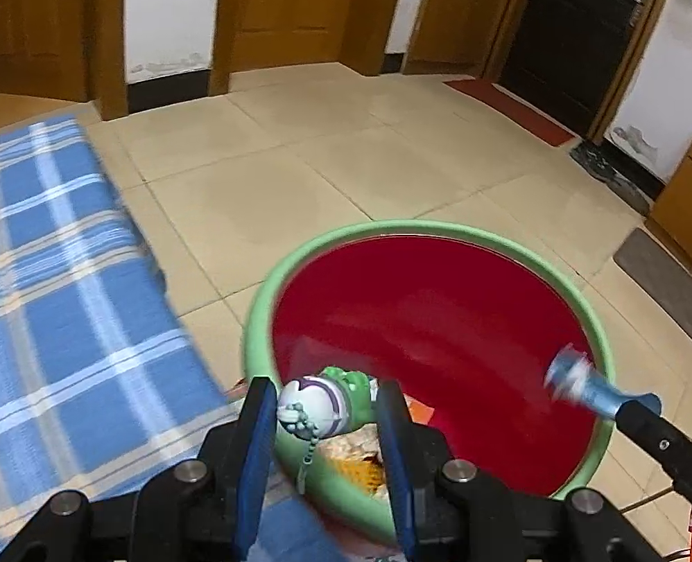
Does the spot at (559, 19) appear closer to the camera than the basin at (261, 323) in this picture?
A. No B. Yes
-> A. No
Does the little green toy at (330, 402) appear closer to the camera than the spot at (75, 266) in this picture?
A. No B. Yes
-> B. Yes
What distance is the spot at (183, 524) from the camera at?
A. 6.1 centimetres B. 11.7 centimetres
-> A. 6.1 centimetres
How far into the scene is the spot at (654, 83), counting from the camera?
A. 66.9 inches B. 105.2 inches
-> A. 66.9 inches
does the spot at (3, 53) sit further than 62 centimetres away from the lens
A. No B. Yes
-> B. Yes
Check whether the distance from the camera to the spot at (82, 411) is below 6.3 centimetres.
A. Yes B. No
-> B. No
